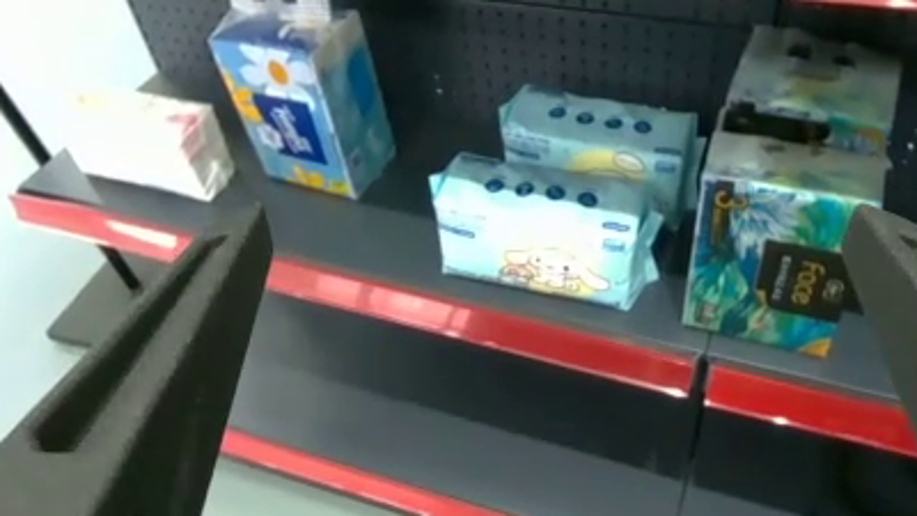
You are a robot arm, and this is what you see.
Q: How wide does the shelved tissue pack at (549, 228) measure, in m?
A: 0.117 m
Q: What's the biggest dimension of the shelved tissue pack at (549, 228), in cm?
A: 20.4 cm
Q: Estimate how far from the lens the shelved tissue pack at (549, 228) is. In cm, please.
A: 68.9 cm
